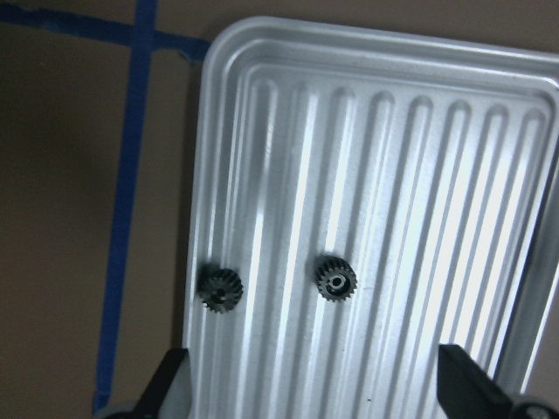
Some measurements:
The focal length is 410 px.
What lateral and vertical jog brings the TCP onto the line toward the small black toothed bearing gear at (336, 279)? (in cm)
Right by 1.8 cm / up by 1.3 cm
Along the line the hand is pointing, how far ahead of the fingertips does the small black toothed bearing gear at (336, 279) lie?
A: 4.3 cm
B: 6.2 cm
B
